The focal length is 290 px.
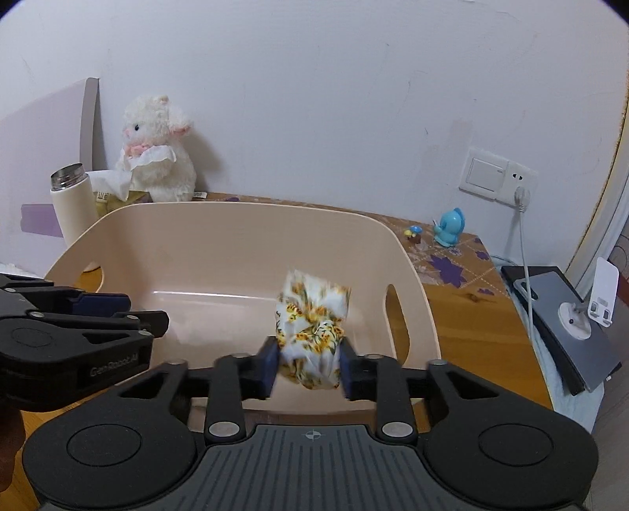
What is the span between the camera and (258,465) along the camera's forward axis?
46mm

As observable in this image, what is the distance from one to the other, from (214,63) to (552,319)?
0.789 meters

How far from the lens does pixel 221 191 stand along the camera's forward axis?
57.7cm

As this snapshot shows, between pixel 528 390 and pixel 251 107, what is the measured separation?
61.4 centimetres

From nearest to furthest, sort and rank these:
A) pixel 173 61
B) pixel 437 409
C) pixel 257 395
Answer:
1. pixel 437 409
2. pixel 257 395
3. pixel 173 61

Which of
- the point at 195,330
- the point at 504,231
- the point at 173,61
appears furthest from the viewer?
the point at 504,231

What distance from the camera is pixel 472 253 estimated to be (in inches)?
19.25

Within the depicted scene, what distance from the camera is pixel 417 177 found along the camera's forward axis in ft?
1.668

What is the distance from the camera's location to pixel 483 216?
20.89 inches

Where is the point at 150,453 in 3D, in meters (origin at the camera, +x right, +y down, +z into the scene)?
(-0.033, 0.036, 0.044)

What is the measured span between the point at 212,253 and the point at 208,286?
4.7 cm

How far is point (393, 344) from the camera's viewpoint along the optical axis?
0.240 m

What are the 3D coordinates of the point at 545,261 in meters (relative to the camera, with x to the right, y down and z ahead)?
(0.572, -0.034, 0.563)

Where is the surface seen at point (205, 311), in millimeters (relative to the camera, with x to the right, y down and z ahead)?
(-125, 42, 320)

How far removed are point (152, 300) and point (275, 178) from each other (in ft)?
1.109

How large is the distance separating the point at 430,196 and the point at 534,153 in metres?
0.250

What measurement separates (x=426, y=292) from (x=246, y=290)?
0.243 m

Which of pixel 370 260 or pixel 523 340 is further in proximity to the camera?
pixel 523 340

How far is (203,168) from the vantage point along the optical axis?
548mm

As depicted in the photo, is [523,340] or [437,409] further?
[523,340]

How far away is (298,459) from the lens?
1.91 inches

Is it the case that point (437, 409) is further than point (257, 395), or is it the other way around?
point (257, 395)

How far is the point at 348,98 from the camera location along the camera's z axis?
17.22 inches
